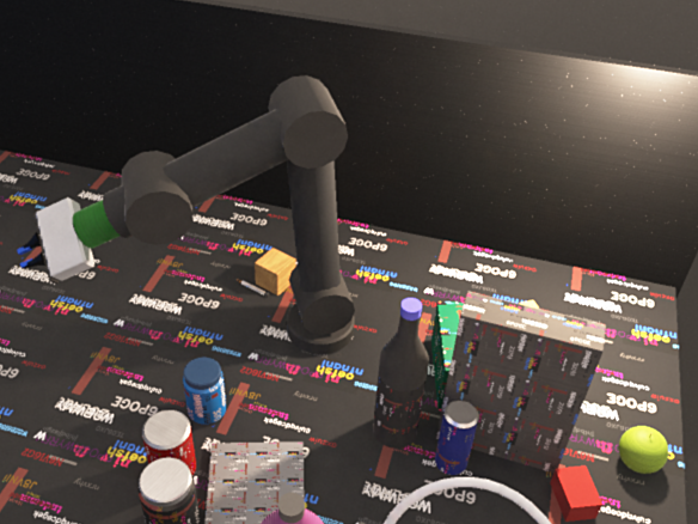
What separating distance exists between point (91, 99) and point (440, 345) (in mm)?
979

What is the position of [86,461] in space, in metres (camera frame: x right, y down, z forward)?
(-0.432, 0.328, 1.264)

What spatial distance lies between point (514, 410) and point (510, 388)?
0.168ft

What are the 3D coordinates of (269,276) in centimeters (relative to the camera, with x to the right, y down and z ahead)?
(-16.0, 3.0, 155.9)

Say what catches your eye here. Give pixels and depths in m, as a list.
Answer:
- jar [204, 390]: 1.272 m
- box [522, 377]: 1.175 m
- can [169, 438]: 1.175 m
- bottle [400, 381]: 1.199 m

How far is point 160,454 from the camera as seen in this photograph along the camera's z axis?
1173 millimetres

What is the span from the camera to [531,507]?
103.4cm

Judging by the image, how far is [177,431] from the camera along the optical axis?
1.186 metres

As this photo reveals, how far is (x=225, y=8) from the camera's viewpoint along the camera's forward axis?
4.972 feet

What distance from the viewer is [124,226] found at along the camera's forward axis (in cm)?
116.1

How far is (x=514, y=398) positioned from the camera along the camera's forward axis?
121.0 centimetres

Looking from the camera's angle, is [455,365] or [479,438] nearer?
[455,365]

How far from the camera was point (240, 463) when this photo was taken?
4.141 ft

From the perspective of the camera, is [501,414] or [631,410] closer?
[501,414]

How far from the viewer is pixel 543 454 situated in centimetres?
127.0

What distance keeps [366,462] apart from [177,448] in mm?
316

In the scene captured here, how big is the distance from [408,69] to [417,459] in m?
0.723
